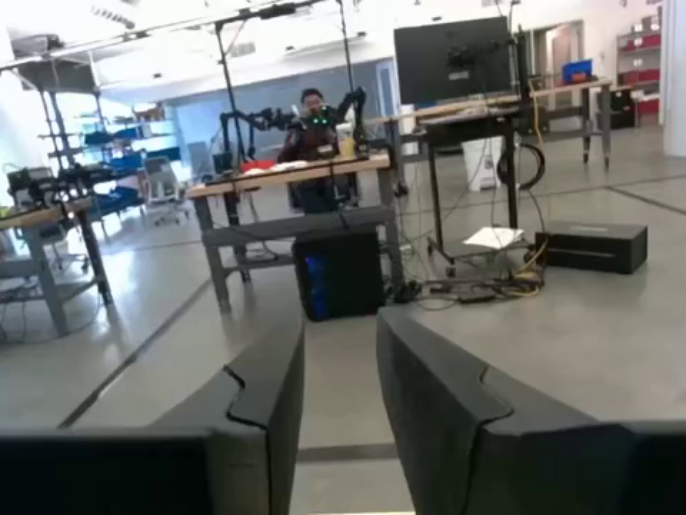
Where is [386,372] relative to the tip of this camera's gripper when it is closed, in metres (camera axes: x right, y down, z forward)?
(0.007, 0.005, -0.013)

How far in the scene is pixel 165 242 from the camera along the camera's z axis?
5056 millimetres

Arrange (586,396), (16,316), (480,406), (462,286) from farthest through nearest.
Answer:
(16,316) > (462,286) > (586,396) > (480,406)

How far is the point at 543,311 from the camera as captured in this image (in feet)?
7.924

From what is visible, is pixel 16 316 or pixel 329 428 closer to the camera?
pixel 329 428

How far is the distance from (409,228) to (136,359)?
2.363 m

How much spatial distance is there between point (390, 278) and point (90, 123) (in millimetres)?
4288

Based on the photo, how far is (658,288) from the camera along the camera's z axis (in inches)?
97.52

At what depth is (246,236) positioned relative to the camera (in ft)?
9.301

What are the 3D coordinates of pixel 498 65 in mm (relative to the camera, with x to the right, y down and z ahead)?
(891, -1114, 2760)

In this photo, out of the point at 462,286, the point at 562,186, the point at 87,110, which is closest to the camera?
the point at 462,286

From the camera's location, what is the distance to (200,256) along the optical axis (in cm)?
440.7

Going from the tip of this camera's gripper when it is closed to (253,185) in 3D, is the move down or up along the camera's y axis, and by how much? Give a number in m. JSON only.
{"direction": "up", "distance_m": 0.453}

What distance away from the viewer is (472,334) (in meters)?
2.289

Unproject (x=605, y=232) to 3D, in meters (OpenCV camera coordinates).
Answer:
(1.495, -0.144, 2.783)

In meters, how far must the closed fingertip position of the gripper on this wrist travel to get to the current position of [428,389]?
0.036

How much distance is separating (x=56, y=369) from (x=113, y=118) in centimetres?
370.0

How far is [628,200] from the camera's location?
13.063 feet

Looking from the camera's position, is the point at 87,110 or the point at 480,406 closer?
the point at 480,406

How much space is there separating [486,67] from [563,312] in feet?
4.734

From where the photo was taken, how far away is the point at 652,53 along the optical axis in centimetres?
599.8

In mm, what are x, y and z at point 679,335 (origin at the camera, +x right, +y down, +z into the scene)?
(1393, 324, 2039)

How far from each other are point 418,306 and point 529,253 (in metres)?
0.892

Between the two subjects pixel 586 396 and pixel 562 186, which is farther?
pixel 562 186

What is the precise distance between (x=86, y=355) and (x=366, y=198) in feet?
6.756

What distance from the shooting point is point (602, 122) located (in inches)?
216.45

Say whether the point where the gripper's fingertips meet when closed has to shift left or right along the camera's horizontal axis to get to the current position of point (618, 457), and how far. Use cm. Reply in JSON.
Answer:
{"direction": "right", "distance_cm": 2.0}
